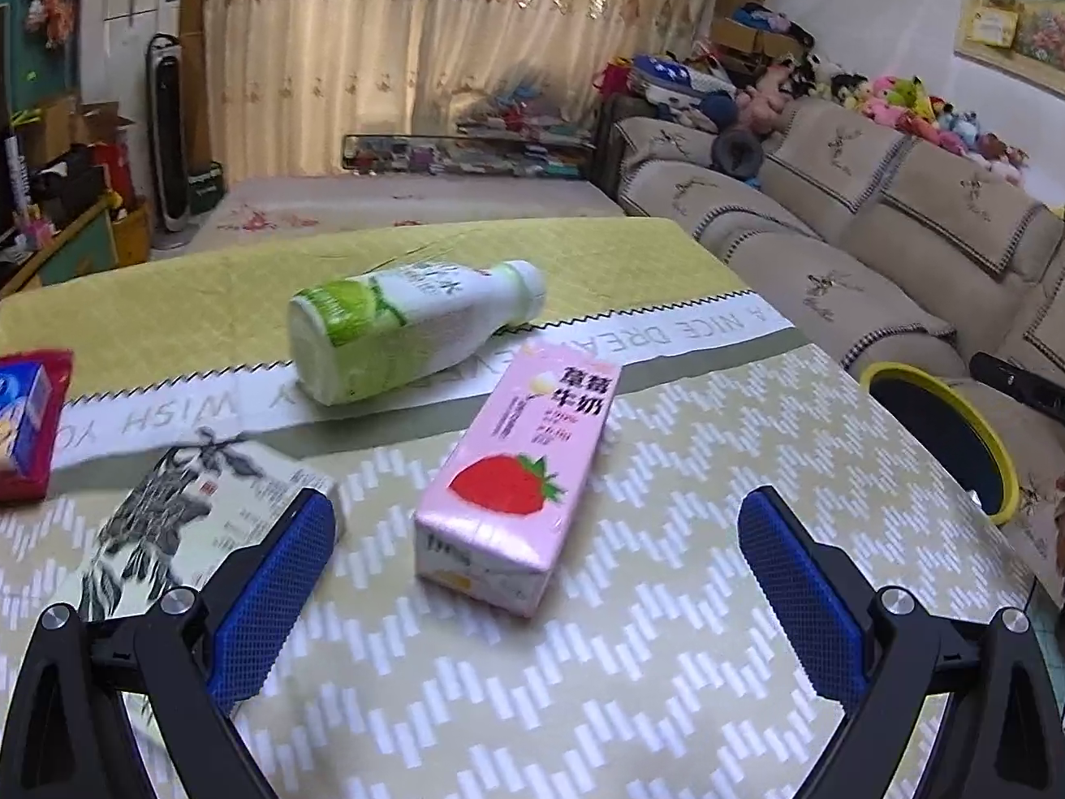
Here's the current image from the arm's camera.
To grasp the pink strawberry milk carton near 519,474, what opening width is needed? Roughly is fine. -> 0.05 m
To grasp the green-and-white bottle near 406,328, what opening width is needed? Roughly is fine. -> 0.06 m
Compare the depth of the beige sofa near 901,214 and the yellow-green patterned cloth near 617,718. Which is farther? -> the beige sofa
Which object lies further away from the lens, the pale tea carton near 195,523 or the green-and-white bottle near 406,328? -> the green-and-white bottle
